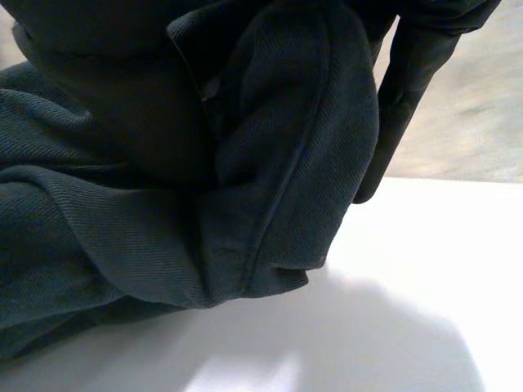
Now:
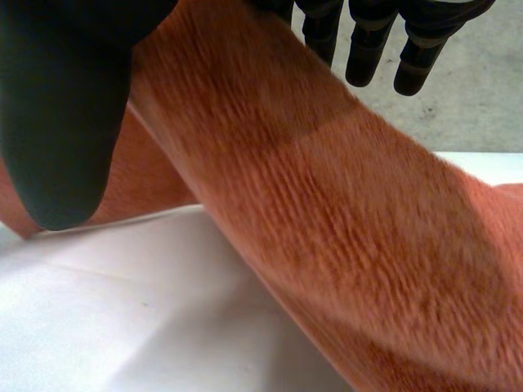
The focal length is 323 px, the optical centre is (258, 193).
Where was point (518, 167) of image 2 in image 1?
[400, 198]
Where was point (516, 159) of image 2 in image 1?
[409, 189]
